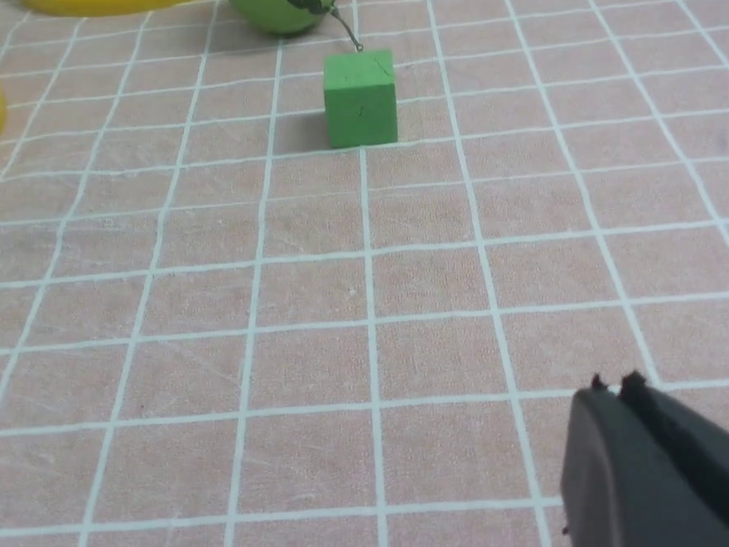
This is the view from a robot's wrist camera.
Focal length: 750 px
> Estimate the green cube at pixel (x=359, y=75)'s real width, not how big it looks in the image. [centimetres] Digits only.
4
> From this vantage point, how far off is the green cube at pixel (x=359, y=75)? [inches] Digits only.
15
